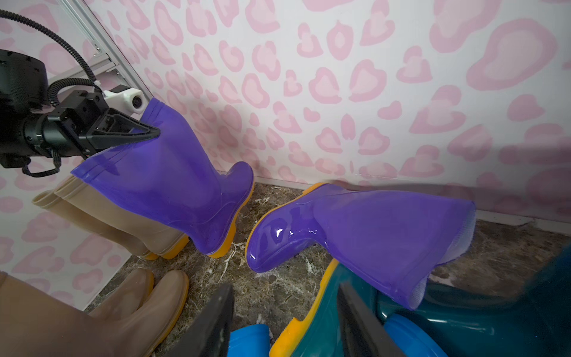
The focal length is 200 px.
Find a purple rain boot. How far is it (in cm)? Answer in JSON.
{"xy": [389, 233], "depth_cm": 25.2}
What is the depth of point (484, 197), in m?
0.362
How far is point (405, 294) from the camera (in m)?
0.206
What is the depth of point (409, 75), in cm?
29.3
